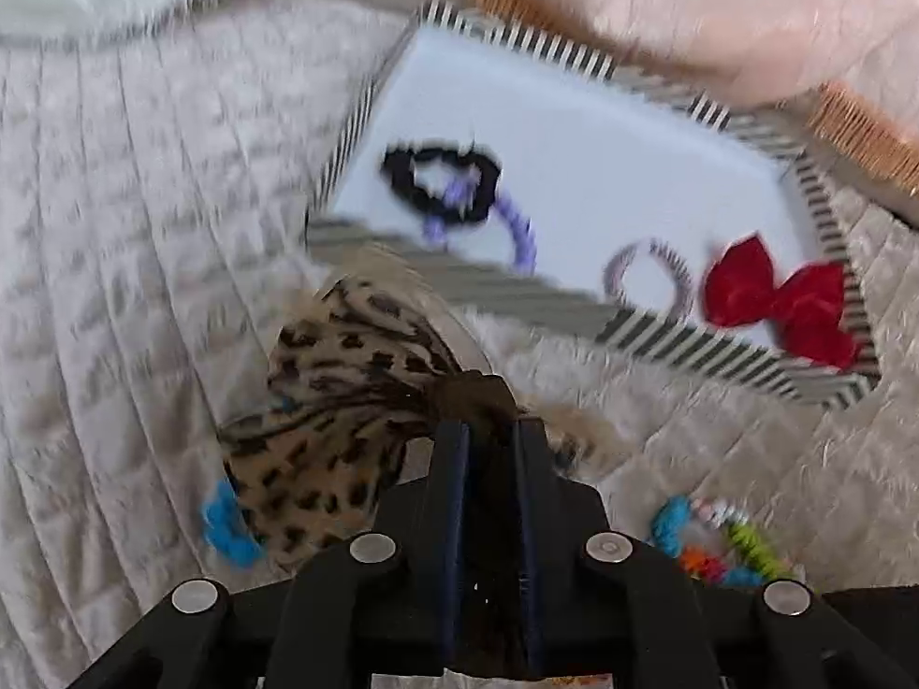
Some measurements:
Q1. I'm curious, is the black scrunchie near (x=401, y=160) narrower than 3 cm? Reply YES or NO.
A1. NO.

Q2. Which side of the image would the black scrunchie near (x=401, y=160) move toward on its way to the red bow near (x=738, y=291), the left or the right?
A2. right

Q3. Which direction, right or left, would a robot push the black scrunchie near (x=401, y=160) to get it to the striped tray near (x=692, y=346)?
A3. right

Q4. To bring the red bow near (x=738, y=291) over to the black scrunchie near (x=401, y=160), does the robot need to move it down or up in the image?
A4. up

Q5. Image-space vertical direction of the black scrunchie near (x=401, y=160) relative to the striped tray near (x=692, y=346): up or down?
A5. up

